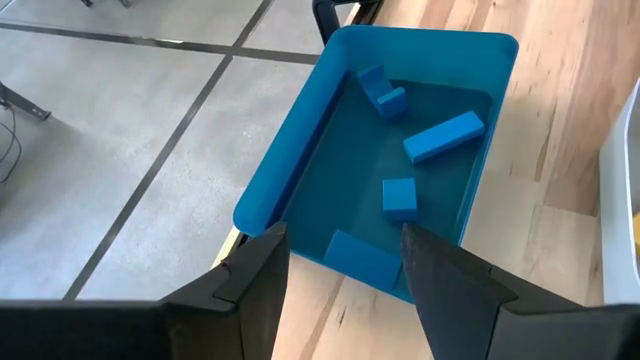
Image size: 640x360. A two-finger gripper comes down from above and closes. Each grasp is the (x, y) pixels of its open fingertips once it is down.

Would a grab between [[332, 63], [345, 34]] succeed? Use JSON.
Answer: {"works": false, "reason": "finger_hits_object"}

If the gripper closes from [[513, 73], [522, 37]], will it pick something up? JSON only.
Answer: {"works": false, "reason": "off_balance"}

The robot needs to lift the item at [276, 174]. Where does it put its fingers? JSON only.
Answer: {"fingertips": [[469, 133], [516, 137]]}

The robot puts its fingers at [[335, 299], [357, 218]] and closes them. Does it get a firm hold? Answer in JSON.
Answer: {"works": true}

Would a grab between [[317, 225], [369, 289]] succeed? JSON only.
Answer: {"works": false, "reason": "slips"}

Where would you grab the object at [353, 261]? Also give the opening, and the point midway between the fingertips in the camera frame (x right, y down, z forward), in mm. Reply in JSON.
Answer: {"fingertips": [[352, 292], [375, 236]], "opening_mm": 55, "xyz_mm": [38, 74, 293]}

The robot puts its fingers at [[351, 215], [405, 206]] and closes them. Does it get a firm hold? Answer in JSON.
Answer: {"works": false, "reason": "finger_hits_object"}

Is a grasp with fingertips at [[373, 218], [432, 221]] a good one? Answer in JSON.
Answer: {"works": true}

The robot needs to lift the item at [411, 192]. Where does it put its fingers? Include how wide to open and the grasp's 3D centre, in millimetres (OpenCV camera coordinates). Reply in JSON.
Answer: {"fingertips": [[374, 206], [428, 203]], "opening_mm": 50, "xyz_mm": [75, 21, 307]}

